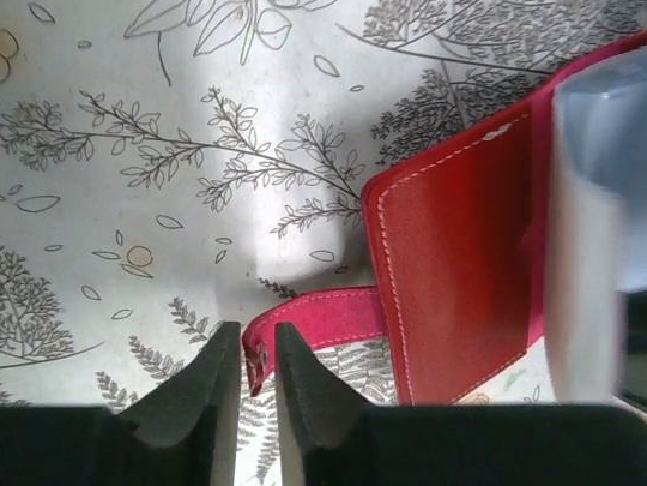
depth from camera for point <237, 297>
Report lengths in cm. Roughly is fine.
17cm
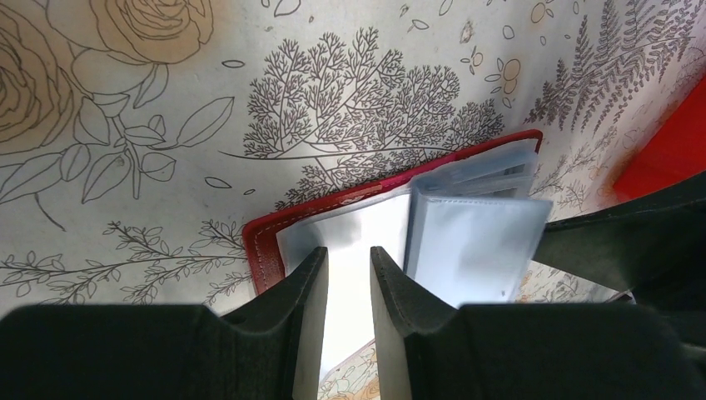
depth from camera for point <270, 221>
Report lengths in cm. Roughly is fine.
13cm
